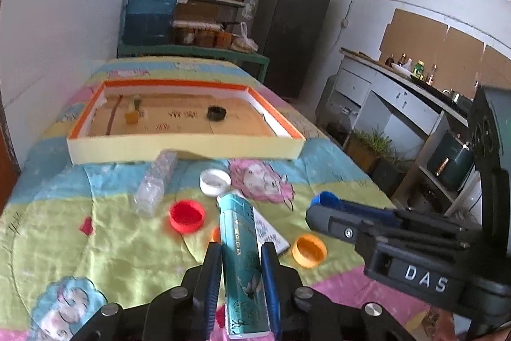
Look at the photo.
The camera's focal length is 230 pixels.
**Question:** In comparison to the red cap located at (186, 214), how is the fridge located at (291, 9) placed relative to the camera: farther or closer?
[a] farther
[b] closer
**Answer:** a

**Question:** Is the red cap located at (186, 214) too wide for a 57 mm grip?
[a] No
[b] Yes
**Answer:** a

**Question:** Moving the red cap located at (186, 214) horizontally to reach the fridge located at (291, 9): right or left?
[a] right
[b] left
**Answer:** a

**Question:** Tell me if the fridge located at (291, 9) is up or down from the red cap located at (186, 214) in this photo.
[a] down
[b] up
**Answer:** b

